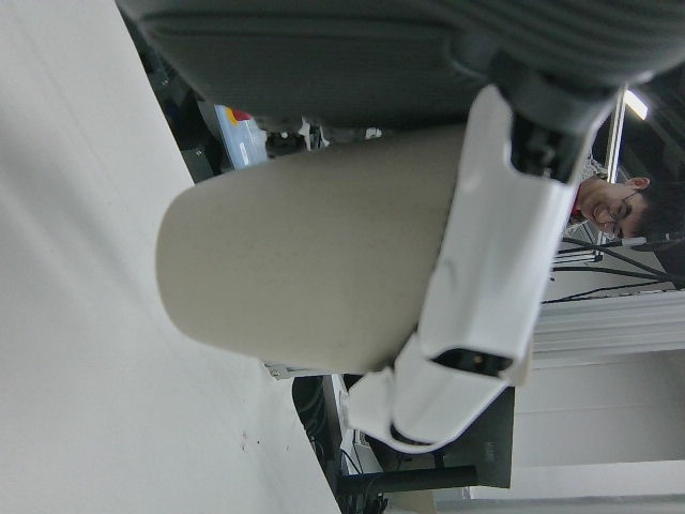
* **the spot at (547, 187) depth from viewpoint (inches):** 3
* **d(the spot at (547, 187), the spot at (520, 380)) (inches):** 2
* **the spot at (404, 152) range from camera (inches):** 4
* **the spot at (492, 132) depth from viewpoint (inches):** 3
